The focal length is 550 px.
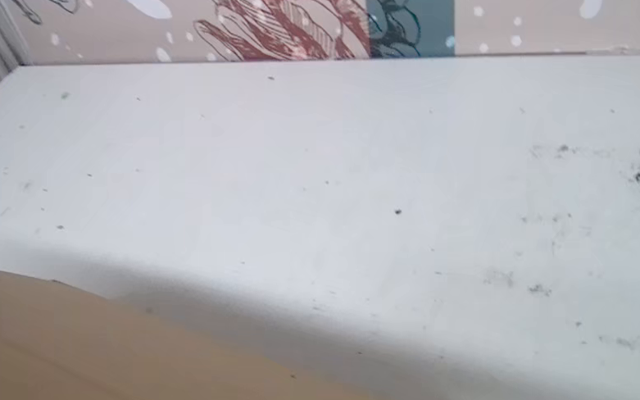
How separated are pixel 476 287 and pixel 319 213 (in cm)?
13.1

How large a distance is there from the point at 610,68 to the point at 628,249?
18.6cm

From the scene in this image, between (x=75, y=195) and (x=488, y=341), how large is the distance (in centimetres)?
39.4

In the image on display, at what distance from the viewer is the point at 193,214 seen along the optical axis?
45.3 cm

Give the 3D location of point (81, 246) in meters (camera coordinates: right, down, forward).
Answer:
(-0.202, 0.038, 0.456)

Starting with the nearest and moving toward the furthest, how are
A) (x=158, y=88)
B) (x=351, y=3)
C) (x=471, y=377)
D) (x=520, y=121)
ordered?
(x=471, y=377)
(x=520, y=121)
(x=351, y=3)
(x=158, y=88)

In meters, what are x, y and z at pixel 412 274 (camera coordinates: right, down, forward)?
(0.058, 0.046, 0.356)

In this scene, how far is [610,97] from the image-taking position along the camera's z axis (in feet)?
1.454

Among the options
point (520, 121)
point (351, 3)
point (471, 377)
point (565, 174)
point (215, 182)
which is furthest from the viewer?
point (351, 3)

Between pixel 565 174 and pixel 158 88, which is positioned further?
pixel 158 88

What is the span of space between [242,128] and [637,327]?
36.0 centimetres

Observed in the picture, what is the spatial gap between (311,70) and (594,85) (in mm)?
255

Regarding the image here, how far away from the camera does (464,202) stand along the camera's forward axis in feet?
1.294

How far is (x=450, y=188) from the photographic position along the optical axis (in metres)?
0.407

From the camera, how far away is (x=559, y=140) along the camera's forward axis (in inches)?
16.48

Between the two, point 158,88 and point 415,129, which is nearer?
point 415,129

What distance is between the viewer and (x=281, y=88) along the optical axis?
1.866ft

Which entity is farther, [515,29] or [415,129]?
[515,29]

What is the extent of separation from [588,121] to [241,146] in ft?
0.914

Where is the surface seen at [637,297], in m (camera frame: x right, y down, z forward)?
(0.172, 0.052, 0.310)

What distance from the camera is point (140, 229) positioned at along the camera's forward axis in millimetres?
455

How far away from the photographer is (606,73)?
0.465 m

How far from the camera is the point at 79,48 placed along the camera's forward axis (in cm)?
78.4
